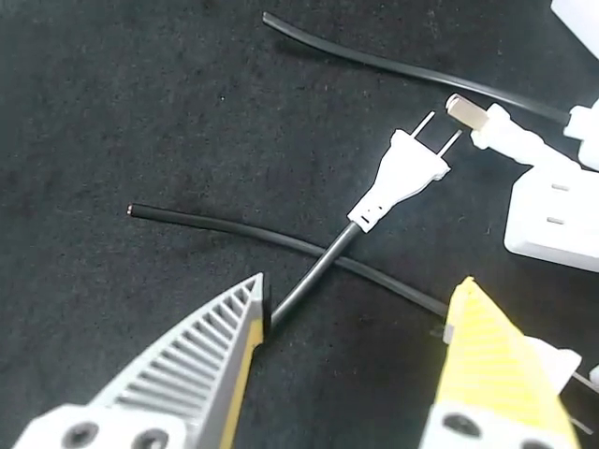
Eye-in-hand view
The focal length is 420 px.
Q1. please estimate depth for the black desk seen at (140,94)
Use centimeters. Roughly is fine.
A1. around 19 cm

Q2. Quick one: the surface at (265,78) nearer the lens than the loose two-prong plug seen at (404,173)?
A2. no

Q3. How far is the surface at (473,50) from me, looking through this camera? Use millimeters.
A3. around 172 mm

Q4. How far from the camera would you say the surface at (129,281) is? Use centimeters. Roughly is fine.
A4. around 17 cm

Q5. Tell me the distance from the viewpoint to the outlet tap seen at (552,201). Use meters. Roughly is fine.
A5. around 0.14 m

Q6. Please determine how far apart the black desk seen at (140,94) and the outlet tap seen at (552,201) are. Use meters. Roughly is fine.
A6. around 0.17 m

